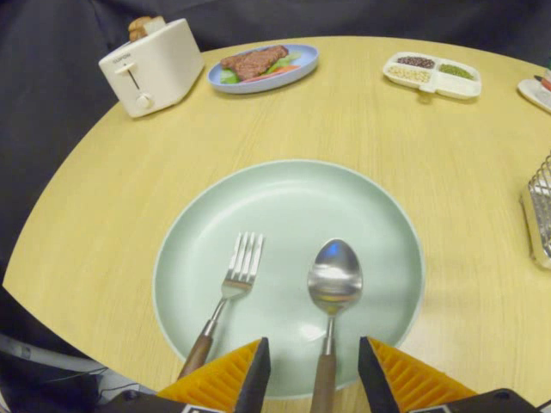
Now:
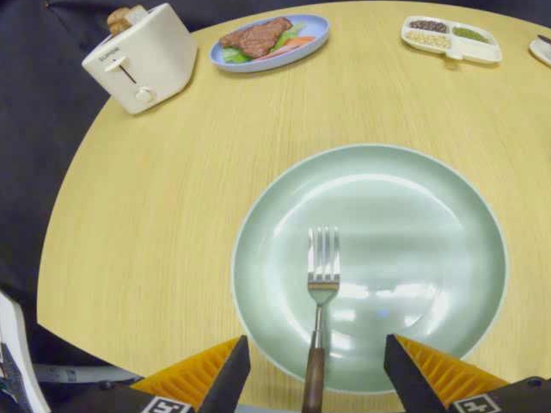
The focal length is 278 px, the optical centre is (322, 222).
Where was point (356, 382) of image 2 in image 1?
hidden
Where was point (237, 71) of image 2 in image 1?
[226, 91]
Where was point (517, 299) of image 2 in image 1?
[442, 330]
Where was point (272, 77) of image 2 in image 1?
[255, 99]
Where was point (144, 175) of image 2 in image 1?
[125, 172]
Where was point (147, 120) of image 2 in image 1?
[142, 124]
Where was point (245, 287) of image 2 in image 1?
[167, 273]
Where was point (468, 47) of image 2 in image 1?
[448, 83]
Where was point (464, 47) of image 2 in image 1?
[443, 82]
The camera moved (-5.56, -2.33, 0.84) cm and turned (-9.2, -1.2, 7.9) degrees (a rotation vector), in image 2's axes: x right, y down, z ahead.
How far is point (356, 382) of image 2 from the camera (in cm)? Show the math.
In image 1: hidden, so can't triangulate
Estimated depth ≈ 15.3 cm
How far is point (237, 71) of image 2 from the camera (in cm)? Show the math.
In image 1: (226, 91)
Lens distortion: too large to triangulate
Estimated depth ≈ 32.6 cm
